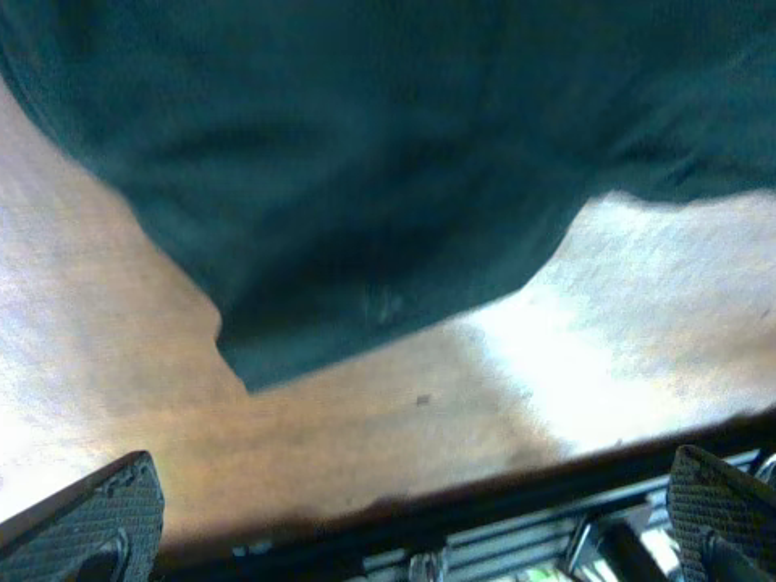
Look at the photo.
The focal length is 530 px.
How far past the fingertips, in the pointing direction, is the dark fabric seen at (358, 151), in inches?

3.4 in

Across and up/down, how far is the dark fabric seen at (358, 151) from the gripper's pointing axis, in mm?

17 mm to the left; 41 mm up

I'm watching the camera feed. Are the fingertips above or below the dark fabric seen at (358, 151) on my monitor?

below

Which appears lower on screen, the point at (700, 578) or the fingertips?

the point at (700, 578)

